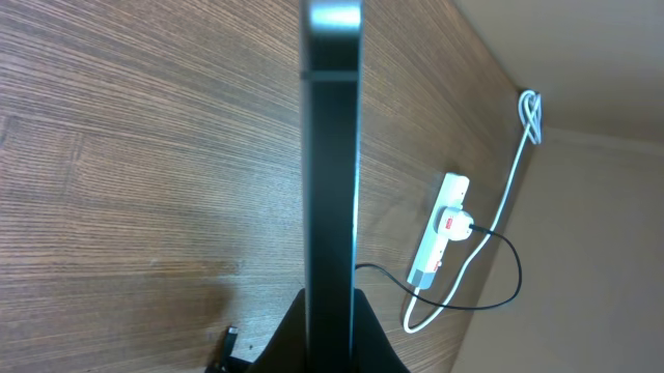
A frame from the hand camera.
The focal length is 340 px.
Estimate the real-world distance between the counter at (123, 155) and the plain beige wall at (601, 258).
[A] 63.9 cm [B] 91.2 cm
[B] 91.2 cm
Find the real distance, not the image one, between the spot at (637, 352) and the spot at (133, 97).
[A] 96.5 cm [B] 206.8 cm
[A] 96.5 cm
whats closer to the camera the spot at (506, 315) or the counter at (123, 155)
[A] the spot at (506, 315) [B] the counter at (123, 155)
[B] the counter at (123, 155)
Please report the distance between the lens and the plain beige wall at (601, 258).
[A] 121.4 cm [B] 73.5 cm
[B] 73.5 cm
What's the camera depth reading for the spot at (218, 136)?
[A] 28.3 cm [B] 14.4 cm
[A] 28.3 cm
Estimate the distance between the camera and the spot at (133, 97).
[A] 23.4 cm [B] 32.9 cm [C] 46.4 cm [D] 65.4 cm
[A] 23.4 cm
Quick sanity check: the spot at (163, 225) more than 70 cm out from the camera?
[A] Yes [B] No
[B] No
